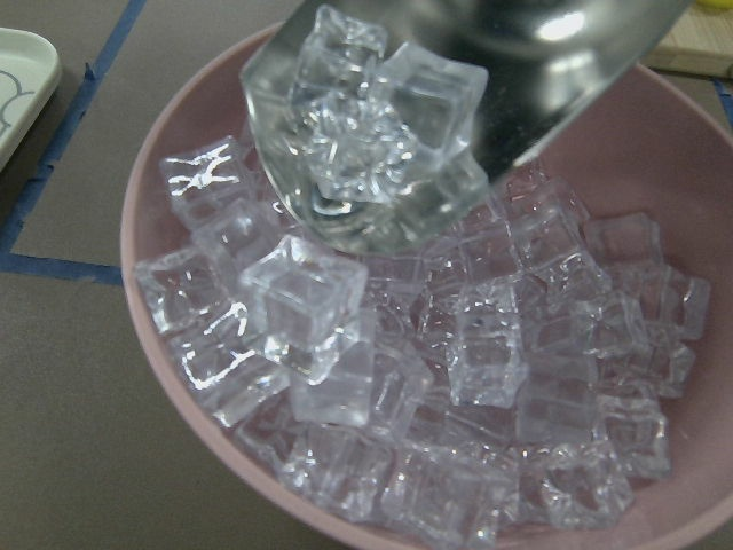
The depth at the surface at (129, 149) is 28.3 centimeters.
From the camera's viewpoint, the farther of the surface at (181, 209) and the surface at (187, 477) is the surface at (187, 477).
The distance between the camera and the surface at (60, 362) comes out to 22.1 centimeters.
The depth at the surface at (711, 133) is 19.6 centimeters.
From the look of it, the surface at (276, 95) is 12.2 centimeters from the camera.
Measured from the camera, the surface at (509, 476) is 16.0 centimeters away.
